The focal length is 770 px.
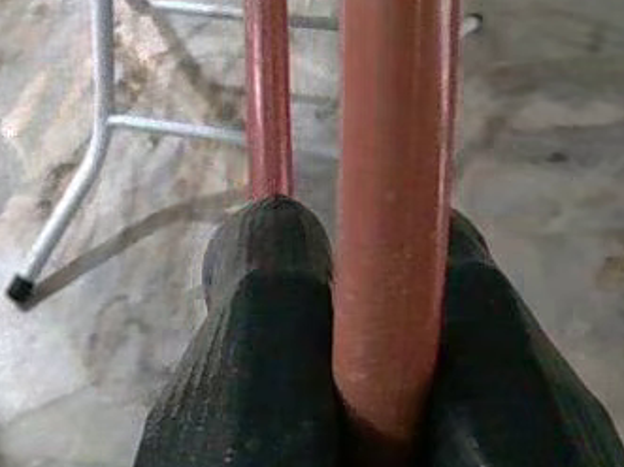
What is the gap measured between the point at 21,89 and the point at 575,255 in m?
0.827

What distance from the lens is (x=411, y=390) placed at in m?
0.061

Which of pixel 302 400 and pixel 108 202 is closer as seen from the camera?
pixel 302 400

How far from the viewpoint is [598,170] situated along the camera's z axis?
1058 mm

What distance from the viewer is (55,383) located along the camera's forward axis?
0.891 metres

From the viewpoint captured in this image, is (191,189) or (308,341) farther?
(191,189)

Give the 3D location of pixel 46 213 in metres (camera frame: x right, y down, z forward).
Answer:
(-0.358, -0.027, 1.018)

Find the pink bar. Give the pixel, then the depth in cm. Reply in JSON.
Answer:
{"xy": [393, 98], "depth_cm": 5.7}

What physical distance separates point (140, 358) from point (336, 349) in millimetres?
880

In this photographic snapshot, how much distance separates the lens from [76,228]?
1005 millimetres

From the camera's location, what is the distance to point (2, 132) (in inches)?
43.13

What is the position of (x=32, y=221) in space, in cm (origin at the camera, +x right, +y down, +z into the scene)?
(-37.3, -1.6, 101.0)

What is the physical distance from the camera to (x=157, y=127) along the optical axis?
92.9cm

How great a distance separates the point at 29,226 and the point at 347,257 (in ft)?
3.348

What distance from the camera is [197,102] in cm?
112.9

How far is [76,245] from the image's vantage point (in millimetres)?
990

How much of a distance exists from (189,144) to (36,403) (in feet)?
1.342

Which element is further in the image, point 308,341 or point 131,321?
point 131,321
